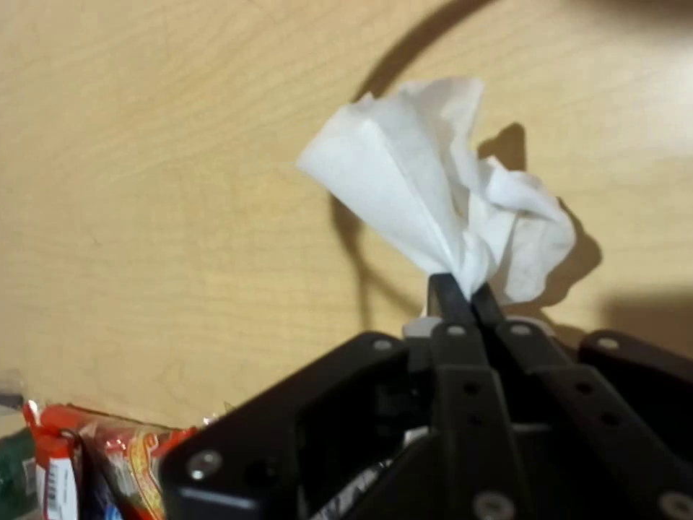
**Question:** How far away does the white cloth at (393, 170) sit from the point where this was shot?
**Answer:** 15.4 cm.

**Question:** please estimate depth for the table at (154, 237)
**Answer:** 33.5 cm.

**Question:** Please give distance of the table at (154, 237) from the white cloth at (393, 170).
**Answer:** 22.5 cm.

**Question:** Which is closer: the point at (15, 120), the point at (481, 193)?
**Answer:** The point at (481, 193).

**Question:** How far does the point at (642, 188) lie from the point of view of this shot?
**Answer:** 16.6 cm.

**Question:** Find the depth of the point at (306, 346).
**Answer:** 26.6 cm.

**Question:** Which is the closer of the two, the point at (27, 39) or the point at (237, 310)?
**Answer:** The point at (237, 310).

